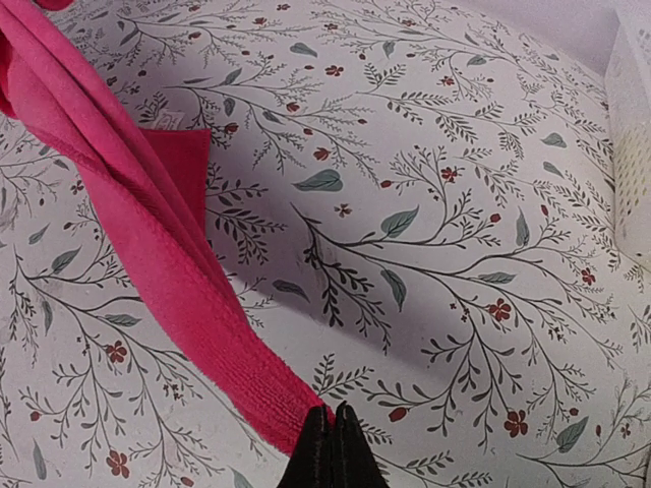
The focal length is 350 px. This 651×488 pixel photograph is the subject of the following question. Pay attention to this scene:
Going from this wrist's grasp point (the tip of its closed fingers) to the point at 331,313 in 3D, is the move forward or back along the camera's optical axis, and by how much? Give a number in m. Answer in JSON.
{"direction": "forward", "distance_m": 0.110}

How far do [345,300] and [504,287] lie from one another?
10.8 centimetres

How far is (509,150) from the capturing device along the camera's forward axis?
0.259 meters

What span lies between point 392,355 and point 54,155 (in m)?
0.337

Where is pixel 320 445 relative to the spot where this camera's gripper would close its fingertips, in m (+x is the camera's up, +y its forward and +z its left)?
(0.005, -0.023, 0.003)

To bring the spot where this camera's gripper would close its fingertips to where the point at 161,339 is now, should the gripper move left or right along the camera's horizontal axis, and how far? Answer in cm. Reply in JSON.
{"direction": "left", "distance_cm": 10.4}

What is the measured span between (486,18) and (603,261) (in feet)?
1.102

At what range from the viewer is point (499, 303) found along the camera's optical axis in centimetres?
20.7

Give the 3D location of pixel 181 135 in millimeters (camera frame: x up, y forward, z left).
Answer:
(85, 253, 117)

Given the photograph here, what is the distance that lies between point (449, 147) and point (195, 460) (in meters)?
0.281

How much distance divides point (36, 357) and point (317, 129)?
27.7 centimetres

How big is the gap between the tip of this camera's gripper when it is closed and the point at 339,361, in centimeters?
10.0

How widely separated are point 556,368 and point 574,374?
0.017 m

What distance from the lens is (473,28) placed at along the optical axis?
339mm

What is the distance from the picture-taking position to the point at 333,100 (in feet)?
0.899

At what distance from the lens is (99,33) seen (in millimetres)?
338

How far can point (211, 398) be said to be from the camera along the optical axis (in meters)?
0.180

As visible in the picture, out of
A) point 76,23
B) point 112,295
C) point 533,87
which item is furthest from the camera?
point 76,23

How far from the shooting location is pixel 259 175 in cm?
24.1

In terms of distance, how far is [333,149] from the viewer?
25.2cm

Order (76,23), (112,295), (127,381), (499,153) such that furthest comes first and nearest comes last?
(76,23) → (499,153) → (112,295) → (127,381)

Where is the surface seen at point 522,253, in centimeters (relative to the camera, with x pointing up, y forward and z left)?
(-0.9, 22.1, -13.9)

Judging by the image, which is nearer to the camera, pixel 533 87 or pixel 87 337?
pixel 87 337

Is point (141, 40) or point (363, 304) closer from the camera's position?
point (363, 304)

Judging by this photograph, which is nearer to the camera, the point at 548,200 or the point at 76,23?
the point at 548,200

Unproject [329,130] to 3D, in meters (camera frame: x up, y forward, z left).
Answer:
(0.086, 0.259, -0.001)

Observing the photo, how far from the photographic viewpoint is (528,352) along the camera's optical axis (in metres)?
0.193
